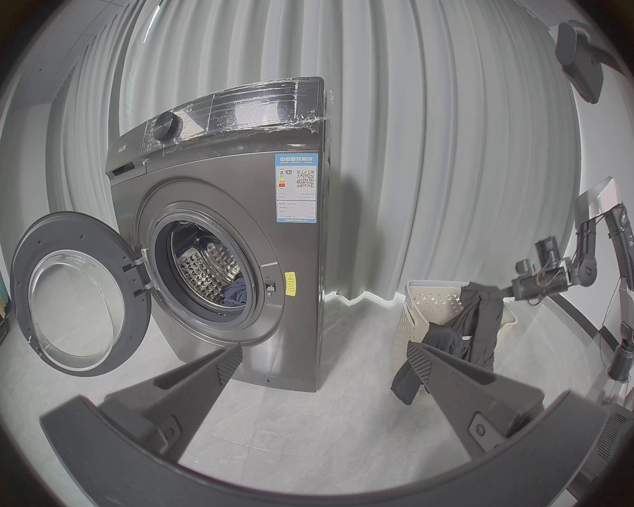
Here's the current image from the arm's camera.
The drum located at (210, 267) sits 69 cm from the camera.
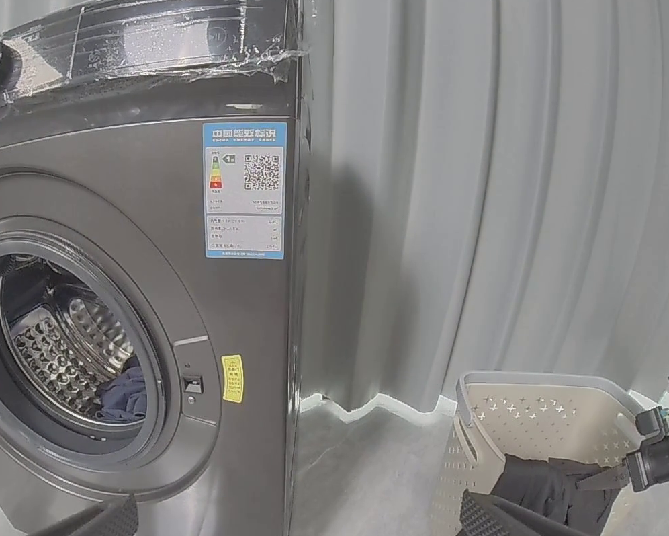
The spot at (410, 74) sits 80 cm from the camera.
